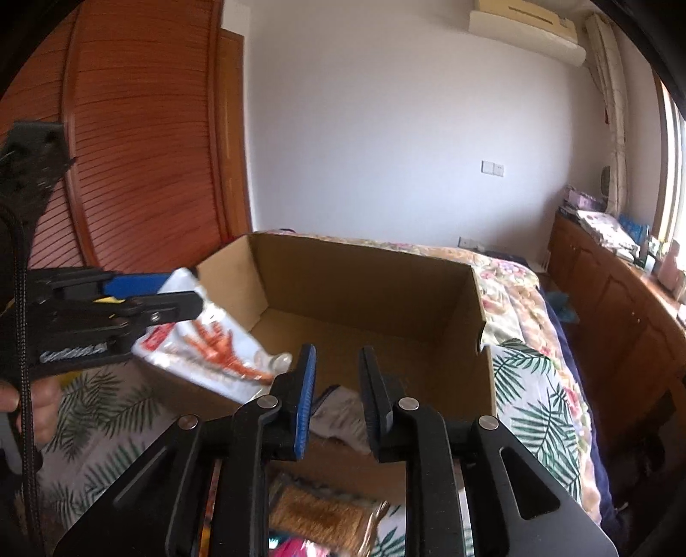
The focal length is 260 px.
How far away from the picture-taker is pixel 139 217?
0.73 metres

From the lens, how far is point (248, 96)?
1.70 metres

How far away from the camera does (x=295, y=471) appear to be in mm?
172

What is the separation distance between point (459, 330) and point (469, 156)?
174.6 cm

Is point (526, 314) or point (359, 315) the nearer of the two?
point (359, 315)

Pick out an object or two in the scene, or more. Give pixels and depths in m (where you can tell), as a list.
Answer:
- white snack bag [339,411]
- open cardboard box [369,274]: 0.326 m

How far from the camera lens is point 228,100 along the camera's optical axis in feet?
5.03

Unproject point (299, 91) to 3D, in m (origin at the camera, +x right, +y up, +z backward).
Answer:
(-0.273, 1.454, -1.590)

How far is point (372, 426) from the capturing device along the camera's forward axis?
74 millimetres

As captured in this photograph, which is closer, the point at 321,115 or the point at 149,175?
the point at 149,175

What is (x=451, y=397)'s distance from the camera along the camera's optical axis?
20.6cm

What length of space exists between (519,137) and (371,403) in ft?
6.67

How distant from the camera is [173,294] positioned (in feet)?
0.45

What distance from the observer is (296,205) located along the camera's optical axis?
211.6 centimetres

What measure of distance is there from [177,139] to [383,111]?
135.4 cm

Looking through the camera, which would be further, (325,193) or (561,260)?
(325,193)

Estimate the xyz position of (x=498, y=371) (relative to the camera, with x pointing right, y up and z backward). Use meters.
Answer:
(0.213, -0.115, -0.286)

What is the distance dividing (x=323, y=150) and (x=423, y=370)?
1.88 m
